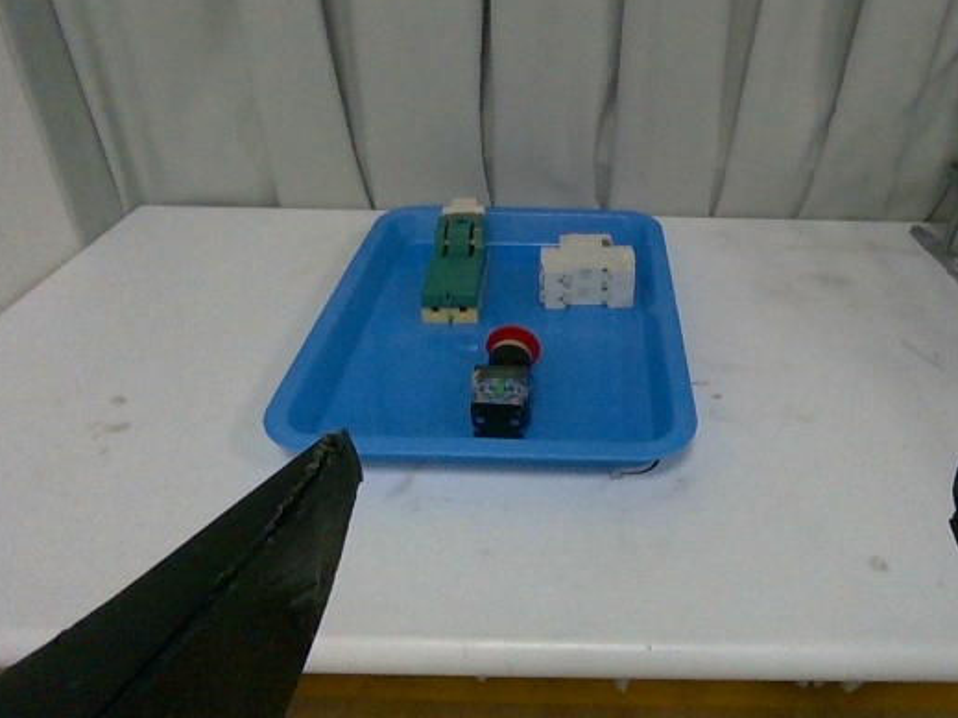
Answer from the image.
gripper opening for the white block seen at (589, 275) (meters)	0.078
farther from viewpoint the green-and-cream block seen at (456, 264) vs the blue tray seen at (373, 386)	green-and-cream block
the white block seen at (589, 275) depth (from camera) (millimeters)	604
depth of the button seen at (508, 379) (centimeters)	48.4
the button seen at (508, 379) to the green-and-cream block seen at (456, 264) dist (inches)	6.7
